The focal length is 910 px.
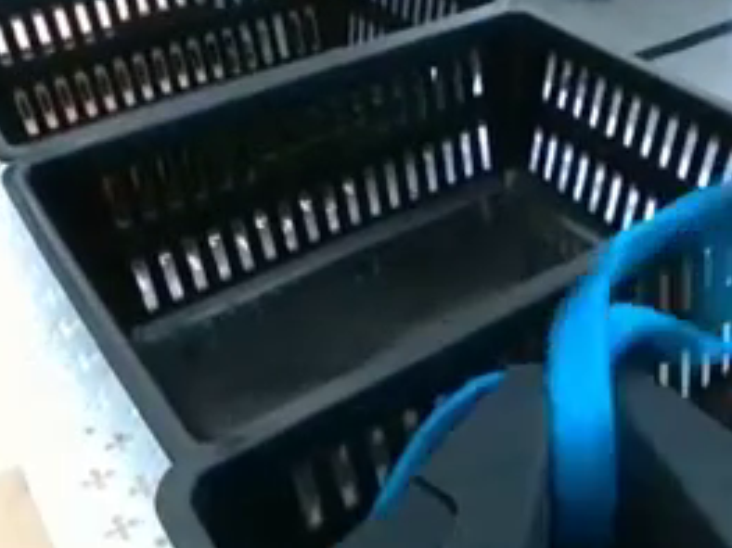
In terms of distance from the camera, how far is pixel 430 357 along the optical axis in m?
0.154

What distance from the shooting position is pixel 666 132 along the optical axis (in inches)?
9.00

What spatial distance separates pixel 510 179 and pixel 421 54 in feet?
0.169

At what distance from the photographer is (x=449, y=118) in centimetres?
26.9

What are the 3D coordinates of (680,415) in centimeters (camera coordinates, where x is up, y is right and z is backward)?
(-1.4, 3.1, -8.6)

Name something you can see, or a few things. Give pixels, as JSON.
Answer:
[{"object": "blue rubber band", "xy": [580, 368]}]

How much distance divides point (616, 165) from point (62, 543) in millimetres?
259

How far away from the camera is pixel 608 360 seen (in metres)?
0.099

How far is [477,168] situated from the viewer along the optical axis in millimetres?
280

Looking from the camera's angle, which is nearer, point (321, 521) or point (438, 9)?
point (321, 521)

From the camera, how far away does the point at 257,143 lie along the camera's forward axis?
0.242 meters

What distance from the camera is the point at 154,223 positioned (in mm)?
236

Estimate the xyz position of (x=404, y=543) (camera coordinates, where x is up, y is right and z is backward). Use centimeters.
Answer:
(-1.9, 0.3, -6.4)

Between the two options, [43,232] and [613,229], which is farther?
[613,229]

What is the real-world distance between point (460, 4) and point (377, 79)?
60 millimetres

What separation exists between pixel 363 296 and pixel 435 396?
96mm

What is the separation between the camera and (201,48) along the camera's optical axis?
340 millimetres

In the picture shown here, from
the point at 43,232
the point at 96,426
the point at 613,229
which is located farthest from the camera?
the point at 96,426
